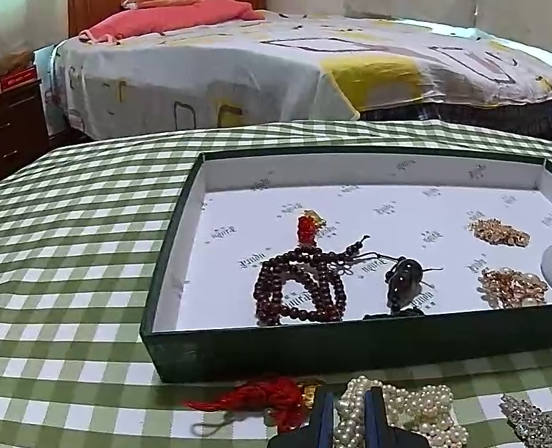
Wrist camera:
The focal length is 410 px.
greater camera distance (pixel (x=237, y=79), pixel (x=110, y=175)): pixel (x=237, y=79)
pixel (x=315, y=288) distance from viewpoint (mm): 233
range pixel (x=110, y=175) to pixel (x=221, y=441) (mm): 333
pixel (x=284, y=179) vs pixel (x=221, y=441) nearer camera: pixel (x=221, y=441)
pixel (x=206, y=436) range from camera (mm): 161
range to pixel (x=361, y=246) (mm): 277
